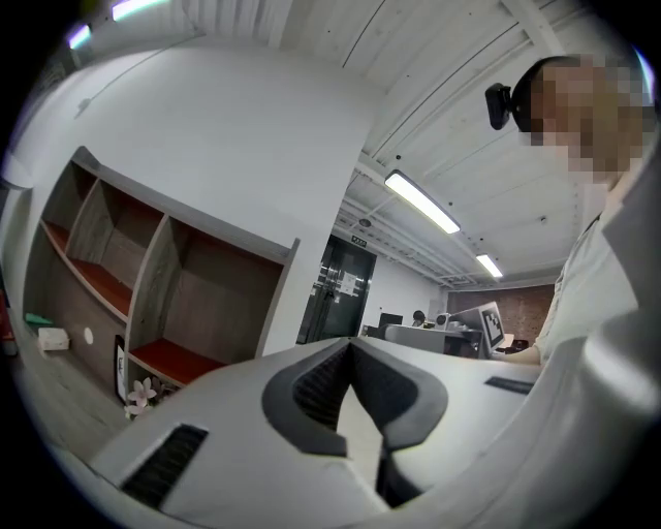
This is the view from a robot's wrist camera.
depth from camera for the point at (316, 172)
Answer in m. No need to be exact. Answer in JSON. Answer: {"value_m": 0.5}
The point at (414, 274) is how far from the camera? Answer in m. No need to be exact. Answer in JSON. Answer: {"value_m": 4.0}
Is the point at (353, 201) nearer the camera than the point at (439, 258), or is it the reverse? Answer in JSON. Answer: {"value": "point at (353, 201)"}
